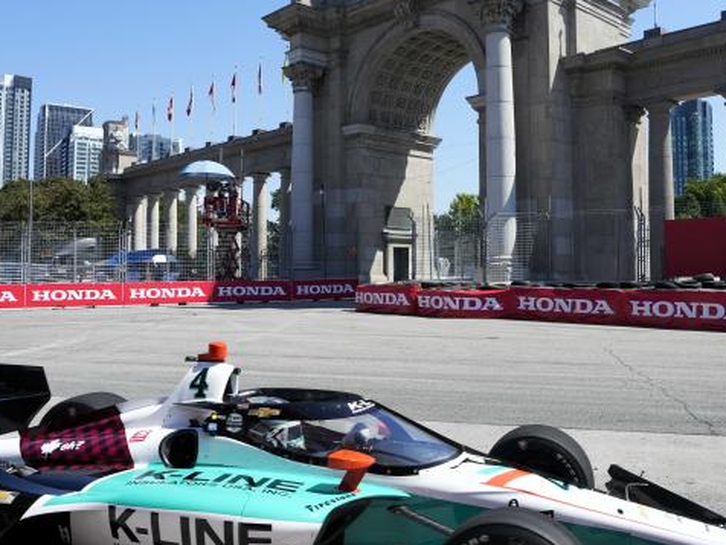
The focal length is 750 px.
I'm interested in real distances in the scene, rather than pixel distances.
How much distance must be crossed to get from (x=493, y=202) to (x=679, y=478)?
974 inches

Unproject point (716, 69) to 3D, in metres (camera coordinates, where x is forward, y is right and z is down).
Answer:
(28.32, 13.90, -7.98)

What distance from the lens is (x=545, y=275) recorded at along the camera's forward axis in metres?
30.5

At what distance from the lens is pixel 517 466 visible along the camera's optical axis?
4.60m

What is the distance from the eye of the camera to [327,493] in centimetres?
413

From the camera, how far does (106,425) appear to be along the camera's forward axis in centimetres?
497

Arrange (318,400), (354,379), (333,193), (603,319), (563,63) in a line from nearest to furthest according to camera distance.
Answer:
(318,400)
(354,379)
(603,319)
(563,63)
(333,193)

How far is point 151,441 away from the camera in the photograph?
4.82 meters

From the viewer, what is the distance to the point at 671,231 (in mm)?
26041

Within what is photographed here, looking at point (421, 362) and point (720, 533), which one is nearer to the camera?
point (720, 533)

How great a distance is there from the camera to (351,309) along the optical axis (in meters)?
30.6

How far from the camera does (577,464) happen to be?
15.7 ft

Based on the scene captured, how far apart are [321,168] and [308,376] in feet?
99.8

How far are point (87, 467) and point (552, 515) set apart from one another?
2.82 m

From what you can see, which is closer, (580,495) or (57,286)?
(580,495)

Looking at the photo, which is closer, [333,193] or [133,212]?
[333,193]

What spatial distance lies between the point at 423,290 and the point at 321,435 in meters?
22.2

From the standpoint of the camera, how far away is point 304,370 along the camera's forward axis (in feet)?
42.2

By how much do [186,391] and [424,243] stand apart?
36284 millimetres

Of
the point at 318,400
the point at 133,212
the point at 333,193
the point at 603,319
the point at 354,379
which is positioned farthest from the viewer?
the point at 133,212

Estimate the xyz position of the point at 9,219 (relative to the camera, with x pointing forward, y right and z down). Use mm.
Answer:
(75233, -33846, -5292)

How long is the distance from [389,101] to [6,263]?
66.8ft

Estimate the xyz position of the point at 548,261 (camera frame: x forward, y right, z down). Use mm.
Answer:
(30629, 7678, -459)
